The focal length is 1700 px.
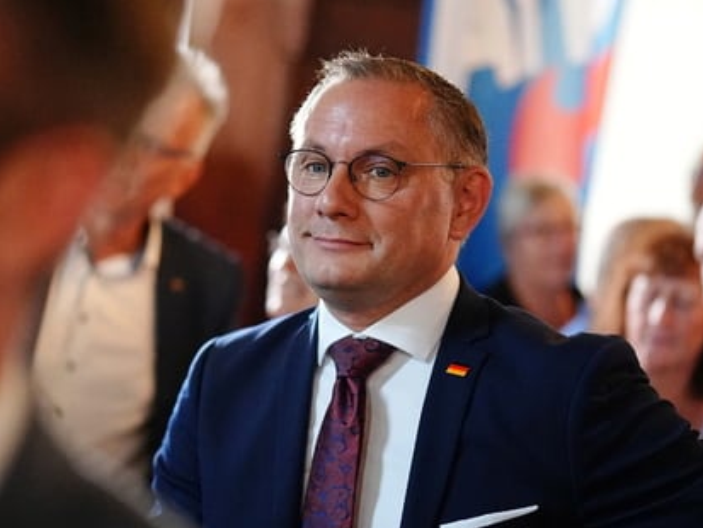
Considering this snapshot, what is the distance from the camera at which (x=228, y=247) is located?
18.5ft

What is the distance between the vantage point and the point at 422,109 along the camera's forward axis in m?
1.81

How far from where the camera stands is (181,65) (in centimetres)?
66

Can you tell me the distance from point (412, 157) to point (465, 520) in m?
0.38

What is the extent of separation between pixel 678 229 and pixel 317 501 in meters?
2.14

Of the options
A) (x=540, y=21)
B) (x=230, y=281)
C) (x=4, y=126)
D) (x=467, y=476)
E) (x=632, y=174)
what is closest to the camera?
(x=4, y=126)

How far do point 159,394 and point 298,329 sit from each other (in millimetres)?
326

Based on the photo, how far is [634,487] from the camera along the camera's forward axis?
179 centimetres

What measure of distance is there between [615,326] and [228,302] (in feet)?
2.78

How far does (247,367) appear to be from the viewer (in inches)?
73.4

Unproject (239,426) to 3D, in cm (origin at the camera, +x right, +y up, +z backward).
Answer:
(-12, -18, -183)

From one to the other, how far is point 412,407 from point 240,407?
0.19 metres

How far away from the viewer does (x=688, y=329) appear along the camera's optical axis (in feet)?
11.5

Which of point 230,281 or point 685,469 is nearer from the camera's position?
point 685,469

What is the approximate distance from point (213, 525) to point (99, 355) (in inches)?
9.5

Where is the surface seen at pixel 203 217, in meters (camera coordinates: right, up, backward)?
(-0.49, 0.15, -5.59)

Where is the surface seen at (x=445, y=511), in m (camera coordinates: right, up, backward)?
(0.10, -0.25, -1.75)

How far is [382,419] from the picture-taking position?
71.1 inches

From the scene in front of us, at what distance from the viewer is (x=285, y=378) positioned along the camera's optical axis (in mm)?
1838

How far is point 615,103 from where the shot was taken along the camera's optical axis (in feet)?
24.4

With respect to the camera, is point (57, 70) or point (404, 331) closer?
point (57, 70)

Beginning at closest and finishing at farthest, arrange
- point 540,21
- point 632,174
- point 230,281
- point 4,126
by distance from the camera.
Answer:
point 4,126, point 230,281, point 540,21, point 632,174
